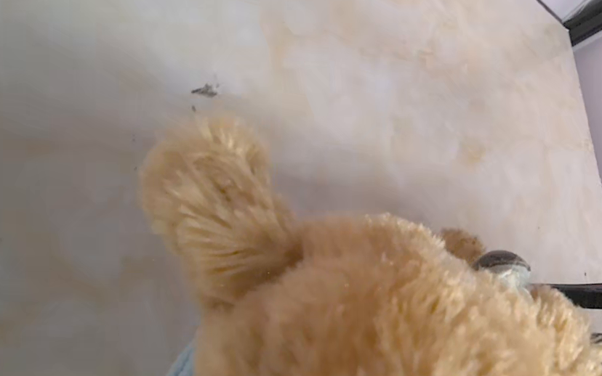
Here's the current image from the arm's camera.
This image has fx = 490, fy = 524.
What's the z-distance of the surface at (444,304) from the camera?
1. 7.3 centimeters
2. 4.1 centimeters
1
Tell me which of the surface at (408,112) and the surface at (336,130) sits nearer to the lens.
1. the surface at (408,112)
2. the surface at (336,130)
2
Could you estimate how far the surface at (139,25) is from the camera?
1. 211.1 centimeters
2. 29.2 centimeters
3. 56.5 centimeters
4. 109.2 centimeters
2
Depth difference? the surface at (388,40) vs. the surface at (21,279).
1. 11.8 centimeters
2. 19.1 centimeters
2
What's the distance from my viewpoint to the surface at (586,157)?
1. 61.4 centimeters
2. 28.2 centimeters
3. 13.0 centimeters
1
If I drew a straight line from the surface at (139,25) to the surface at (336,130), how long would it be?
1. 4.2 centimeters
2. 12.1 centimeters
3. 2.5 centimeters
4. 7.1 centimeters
2
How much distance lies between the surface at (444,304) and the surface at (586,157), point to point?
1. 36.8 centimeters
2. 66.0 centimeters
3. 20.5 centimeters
2
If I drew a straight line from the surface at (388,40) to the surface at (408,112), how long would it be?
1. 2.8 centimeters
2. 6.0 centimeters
2
